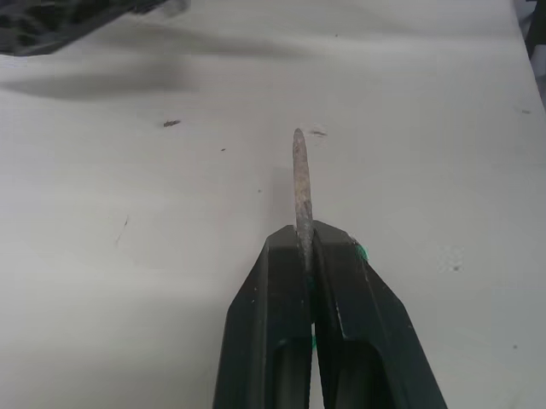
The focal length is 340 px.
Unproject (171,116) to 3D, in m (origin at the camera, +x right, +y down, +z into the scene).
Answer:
(-0.046, -0.040, 0.151)

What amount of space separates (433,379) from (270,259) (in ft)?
0.122

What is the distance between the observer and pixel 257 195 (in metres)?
0.122

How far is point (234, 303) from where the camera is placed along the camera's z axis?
0.068 m

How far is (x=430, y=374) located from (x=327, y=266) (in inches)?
1.03

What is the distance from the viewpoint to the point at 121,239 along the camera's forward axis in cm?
12.3

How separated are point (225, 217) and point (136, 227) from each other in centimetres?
3.4

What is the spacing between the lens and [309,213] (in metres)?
0.094

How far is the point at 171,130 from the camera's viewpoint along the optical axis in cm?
14.7

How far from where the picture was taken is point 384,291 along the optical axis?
67 millimetres

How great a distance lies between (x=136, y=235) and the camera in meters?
0.123

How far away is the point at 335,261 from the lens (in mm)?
71

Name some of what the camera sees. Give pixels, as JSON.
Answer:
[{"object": "lace", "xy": [299, 183]}]

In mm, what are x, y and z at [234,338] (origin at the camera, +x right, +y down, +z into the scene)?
(-7, 25, 62)

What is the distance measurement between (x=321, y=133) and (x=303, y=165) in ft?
0.140
